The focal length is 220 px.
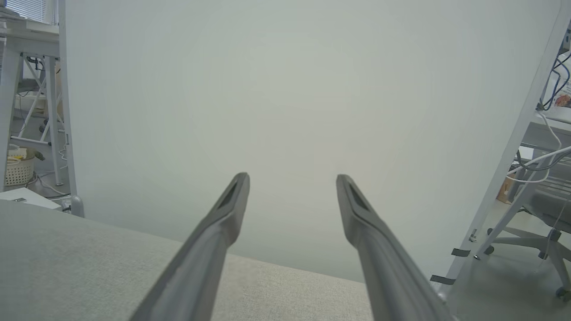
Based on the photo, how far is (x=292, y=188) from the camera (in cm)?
58.8

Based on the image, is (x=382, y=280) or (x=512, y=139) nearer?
(x=382, y=280)

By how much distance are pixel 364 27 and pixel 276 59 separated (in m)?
0.202

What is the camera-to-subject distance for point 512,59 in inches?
16.88

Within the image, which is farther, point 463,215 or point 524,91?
point 463,215

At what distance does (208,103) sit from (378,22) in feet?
1.444

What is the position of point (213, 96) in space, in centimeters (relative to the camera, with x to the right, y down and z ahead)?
(-18.2, -16.5, 56.5)

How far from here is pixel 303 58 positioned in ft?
1.660

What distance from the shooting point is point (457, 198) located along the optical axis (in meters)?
0.521

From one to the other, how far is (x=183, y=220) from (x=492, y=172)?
0.830 meters

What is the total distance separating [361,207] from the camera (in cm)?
8.2

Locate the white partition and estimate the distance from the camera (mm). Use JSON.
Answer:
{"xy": [290, 89], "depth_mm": 527}

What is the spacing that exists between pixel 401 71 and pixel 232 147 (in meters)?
0.442

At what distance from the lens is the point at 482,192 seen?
50.6cm

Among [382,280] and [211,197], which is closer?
[382,280]

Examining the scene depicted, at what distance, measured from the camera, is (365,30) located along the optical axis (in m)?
0.469

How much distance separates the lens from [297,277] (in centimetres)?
41.6

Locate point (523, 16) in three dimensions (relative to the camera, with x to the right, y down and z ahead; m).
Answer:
(0.480, -0.290, 0.405)
